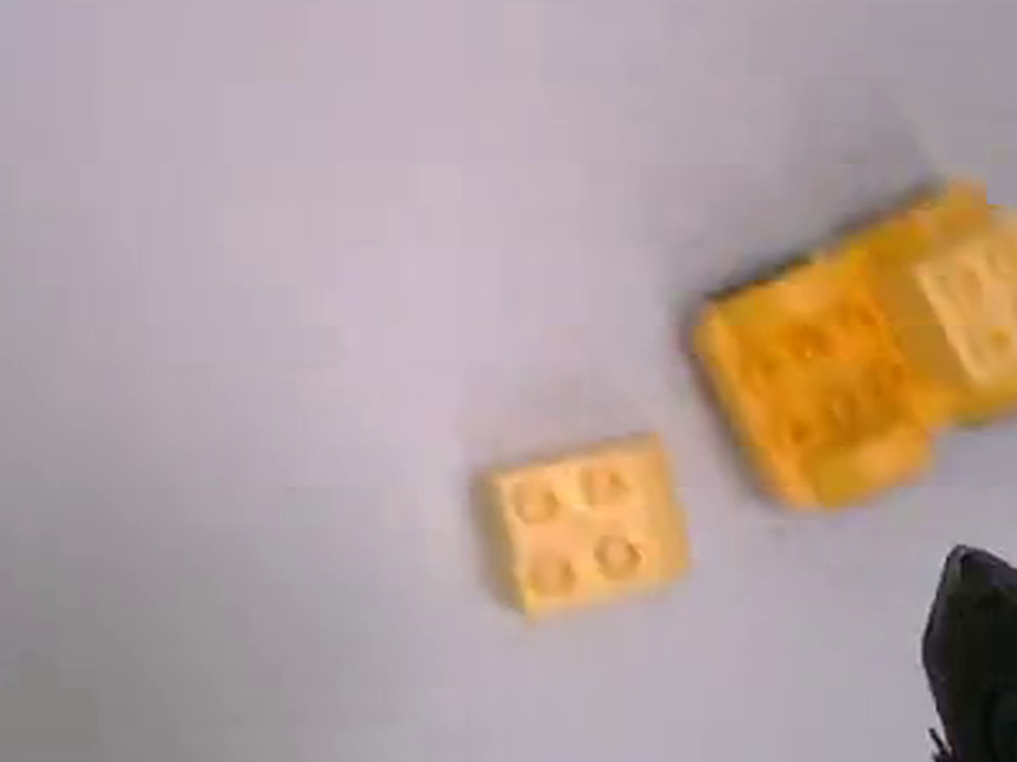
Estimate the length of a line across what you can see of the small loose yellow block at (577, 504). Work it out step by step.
Physical size ≈ 3.5 cm
Edges: (565, 449), (599, 602)
Size in the image = √((599 - 565)² + (602 - 449)²) = 157 px
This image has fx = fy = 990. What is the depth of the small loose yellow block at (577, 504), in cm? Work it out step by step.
Distance from the camera = focal length × physical size / size in the image = 990 × 3.5 / 157 = 22.1 cm
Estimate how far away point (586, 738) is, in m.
0.23
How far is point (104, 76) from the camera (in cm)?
23.9
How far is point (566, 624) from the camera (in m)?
0.24
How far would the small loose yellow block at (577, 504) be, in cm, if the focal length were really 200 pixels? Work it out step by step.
Distance from the camera = focal length × physical size / size in the image = 200 × 3.5 / 157 = 4.5 cm
